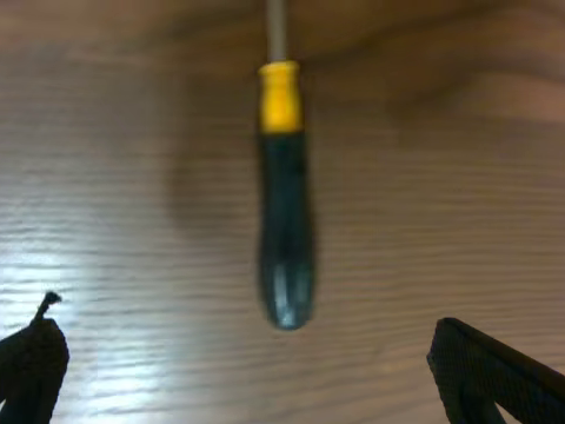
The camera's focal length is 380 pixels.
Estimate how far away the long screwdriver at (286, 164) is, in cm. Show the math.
Actual span ≈ 1.6 cm
Edges: (263, 164), (305, 164)
Span in the image = 305 − 263 = 42 px
Depth = focal length × actual span ÷ span in the image = 380 × 1.6 ÷ 42 = 14.5 cm
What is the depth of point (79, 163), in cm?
14.0
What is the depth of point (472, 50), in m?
0.148
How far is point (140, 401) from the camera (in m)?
0.167
